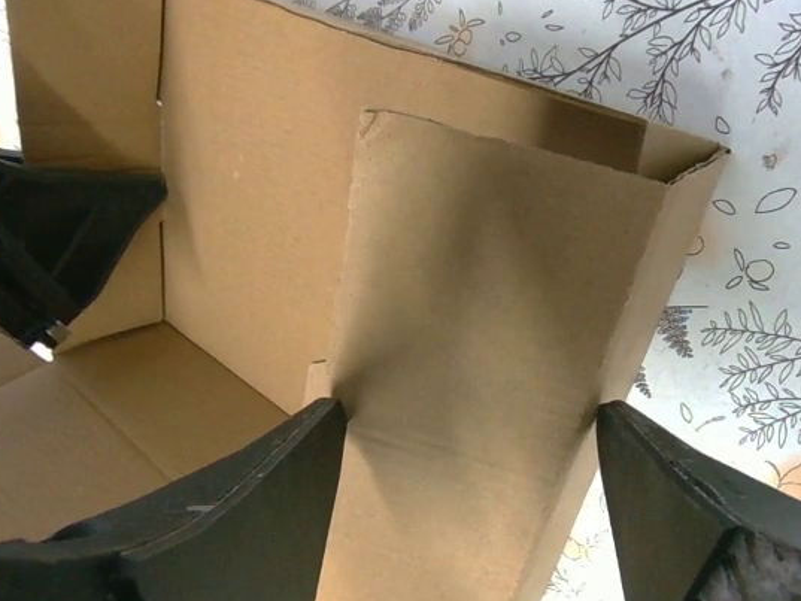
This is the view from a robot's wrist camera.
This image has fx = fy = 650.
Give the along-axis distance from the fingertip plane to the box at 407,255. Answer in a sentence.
In the pointing direction, the distance still to close between the jaws and the box at 407,255 is 20 mm.
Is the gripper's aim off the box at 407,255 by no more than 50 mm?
yep
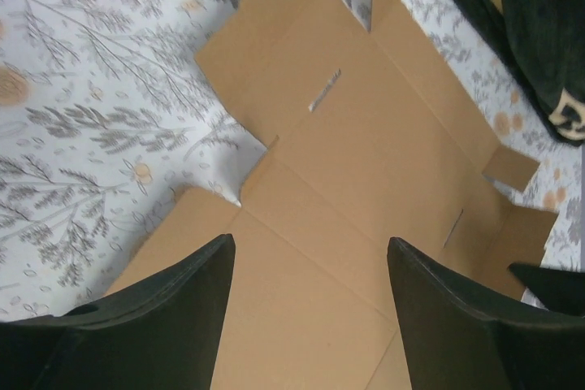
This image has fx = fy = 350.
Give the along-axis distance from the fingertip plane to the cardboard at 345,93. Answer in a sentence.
In the pointing direction, the distance still to close between the jaws and the cardboard at 345,93 is 252 mm.
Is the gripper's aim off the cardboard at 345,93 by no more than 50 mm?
nope
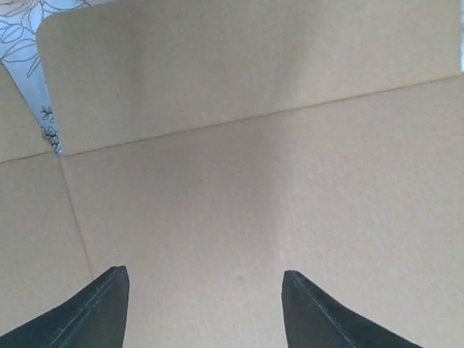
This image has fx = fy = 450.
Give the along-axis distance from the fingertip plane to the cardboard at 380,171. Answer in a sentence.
In the pointing direction, the distance still to close between the jaws and the cardboard at 380,171 is 66 mm.
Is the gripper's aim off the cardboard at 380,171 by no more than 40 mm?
nope
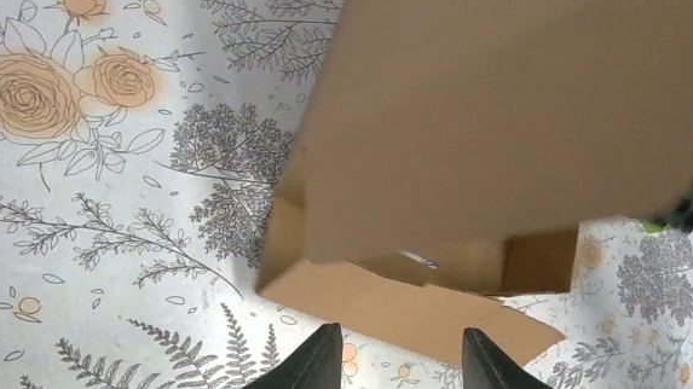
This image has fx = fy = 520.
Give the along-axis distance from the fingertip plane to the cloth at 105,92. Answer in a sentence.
In the pointing direction, the distance still to close between the jaws and the cloth at 105,92 is 142 mm.
